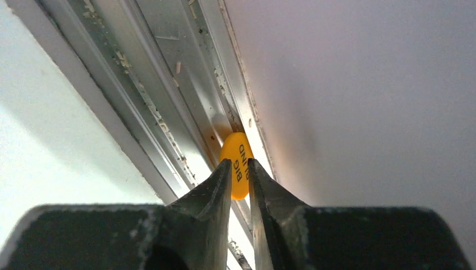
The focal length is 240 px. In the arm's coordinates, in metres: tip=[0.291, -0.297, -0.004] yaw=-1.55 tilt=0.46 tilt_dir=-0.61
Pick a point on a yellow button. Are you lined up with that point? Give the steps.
Yellow button: pixel (237, 152)
Spot straight below the gripper: (232, 149)
Offset right in the image ≈ 0.003 m
Offset up in the image ≈ -0.002 m
Image right, in the arm's axes = (cos(yaw), sin(yaw)) = (cos(-1.55), sin(-1.55)) = (0.021, -1.000)
Image up, in the arm's axes = (-sin(yaw), cos(yaw)) = (1.000, 0.021)
Move = offset right × image right + offset up × image up = 0.003 × (0.021, -1.000) + (-0.002) × (1.000, 0.021) = (-0.002, -0.003) m
Target = tip + move = (0.291, -0.297) + (-0.002, -0.003) = (0.289, -0.300) m
Distance to move = √((-0.002)² + (-0.003)²) = 0.004 m
Lined up (within 0.02 m)? 0.004 < 0.02, so yes
